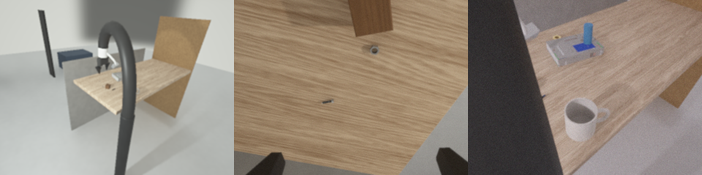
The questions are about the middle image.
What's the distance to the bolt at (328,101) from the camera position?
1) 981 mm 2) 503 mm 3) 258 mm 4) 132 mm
3)
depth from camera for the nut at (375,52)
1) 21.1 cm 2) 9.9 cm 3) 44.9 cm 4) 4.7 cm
1)
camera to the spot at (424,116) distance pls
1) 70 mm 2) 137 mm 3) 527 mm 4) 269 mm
4)
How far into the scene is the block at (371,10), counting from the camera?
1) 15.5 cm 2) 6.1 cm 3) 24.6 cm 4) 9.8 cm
1)
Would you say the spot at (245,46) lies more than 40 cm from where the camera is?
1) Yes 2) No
2)
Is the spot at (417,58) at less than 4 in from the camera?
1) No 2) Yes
1)
